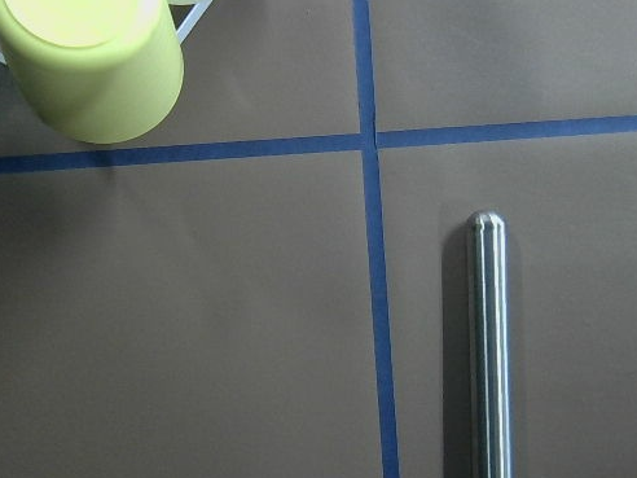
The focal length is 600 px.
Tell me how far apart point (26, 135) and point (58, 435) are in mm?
179

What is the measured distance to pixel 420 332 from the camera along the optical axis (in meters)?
0.361

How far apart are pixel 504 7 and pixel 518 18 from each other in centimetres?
1.1

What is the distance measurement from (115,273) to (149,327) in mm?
37

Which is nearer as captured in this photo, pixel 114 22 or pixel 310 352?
pixel 114 22

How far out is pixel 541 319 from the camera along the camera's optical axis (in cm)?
36.2

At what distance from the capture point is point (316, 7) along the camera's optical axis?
356 mm

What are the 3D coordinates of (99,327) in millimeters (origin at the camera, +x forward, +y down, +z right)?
(358, 52, -130)

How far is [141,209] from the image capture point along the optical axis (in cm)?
35.7

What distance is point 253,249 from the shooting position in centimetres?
35.9

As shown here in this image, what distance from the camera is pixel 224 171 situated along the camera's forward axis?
358 mm

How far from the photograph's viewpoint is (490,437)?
34.5 cm

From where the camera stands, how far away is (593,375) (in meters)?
0.363

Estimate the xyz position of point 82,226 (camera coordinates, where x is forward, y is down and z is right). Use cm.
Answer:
(35.7, -0.8, -13.9)

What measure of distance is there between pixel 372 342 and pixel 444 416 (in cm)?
6.3

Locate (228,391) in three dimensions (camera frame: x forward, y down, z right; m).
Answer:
(0.360, 0.091, -0.054)

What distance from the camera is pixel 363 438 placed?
36.2cm

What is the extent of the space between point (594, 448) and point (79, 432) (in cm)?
31.0

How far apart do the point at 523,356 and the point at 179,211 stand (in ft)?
0.734

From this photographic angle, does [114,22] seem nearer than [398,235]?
Yes
